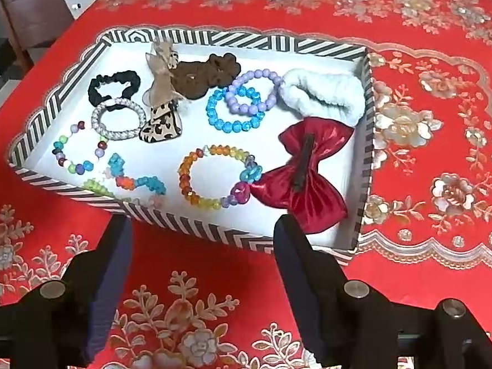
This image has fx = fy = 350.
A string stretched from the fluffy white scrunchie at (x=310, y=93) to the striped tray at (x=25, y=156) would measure 30 centimeters.
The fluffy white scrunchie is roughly 4 centimeters across.
